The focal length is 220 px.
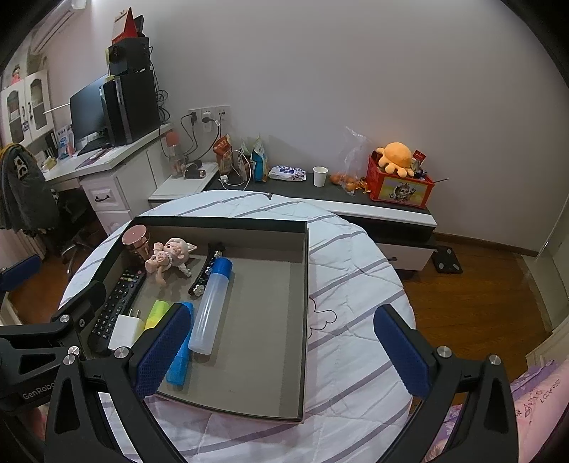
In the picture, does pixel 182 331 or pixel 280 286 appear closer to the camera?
pixel 182 331

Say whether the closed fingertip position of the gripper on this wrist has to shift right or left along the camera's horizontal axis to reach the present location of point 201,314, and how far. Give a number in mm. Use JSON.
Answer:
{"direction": "left", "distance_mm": 89}

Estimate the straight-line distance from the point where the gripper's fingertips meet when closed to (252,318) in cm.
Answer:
13.0

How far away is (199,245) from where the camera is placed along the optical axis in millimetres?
324

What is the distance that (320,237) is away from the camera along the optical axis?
34.3 centimetres

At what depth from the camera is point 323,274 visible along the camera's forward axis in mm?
293

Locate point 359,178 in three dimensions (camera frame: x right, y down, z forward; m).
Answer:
(0.411, -0.341, 1.067)

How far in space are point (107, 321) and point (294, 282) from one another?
0.853 ft

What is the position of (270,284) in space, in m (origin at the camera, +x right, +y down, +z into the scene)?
(-0.014, 0.052, 0.280)

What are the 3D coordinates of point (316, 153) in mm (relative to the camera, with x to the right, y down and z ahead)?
(192, -482, 1094)

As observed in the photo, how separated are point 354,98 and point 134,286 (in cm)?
113.2

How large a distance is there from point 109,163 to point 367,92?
121.4 cm

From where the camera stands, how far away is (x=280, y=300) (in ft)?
0.86

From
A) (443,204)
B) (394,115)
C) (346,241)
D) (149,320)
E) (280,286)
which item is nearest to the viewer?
(149,320)

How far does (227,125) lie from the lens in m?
1.04

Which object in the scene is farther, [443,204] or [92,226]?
[92,226]

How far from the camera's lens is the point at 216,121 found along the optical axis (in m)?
1.01

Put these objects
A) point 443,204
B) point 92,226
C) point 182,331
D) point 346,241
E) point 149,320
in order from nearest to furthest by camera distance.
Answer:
1. point 182,331
2. point 149,320
3. point 346,241
4. point 443,204
5. point 92,226

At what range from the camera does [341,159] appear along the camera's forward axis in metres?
1.08

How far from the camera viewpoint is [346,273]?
29.3 centimetres

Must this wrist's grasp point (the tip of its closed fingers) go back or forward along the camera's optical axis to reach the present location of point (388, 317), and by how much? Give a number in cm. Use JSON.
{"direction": "back", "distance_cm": 3.8}

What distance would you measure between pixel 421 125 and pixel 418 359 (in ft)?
4.15

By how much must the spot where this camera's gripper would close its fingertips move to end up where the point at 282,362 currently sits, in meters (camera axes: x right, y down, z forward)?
(0.001, 0.087, 0.078)

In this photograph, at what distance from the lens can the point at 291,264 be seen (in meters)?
0.30

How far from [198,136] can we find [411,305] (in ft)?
4.98

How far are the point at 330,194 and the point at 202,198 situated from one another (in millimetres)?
724

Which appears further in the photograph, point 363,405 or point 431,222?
point 431,222
